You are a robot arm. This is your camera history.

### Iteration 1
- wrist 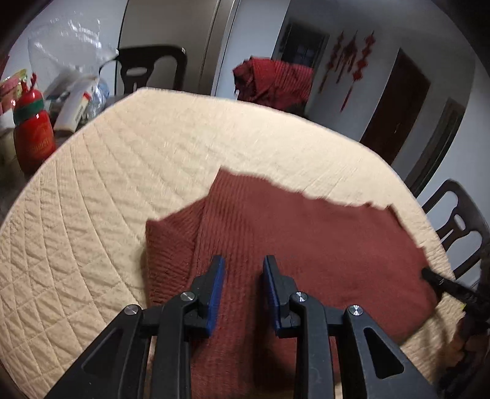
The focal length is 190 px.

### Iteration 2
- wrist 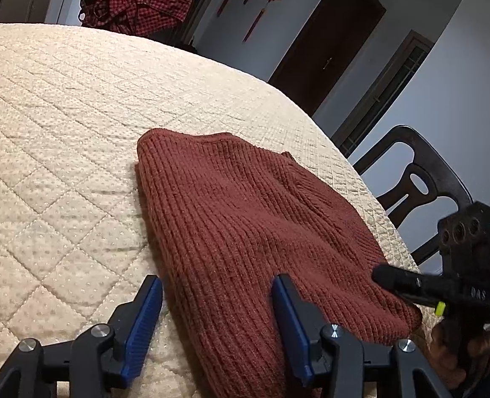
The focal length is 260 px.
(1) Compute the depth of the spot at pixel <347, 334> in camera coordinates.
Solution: 7.5 cm
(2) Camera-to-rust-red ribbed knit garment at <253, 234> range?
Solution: 13.4 cm
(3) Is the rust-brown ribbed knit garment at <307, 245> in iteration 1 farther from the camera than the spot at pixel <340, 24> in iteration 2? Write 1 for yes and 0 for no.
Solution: 0
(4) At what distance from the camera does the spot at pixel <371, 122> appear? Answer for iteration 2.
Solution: 247.5 cm
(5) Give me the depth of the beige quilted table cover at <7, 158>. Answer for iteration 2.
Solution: 11.6 cm
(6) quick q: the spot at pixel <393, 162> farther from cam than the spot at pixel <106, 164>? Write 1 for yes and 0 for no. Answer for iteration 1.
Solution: 1
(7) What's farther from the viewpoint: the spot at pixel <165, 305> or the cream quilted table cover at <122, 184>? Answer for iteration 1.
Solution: the cream quilted table cover at <122, 184>
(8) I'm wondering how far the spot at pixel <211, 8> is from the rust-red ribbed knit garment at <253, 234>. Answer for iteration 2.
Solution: 356.5 cm
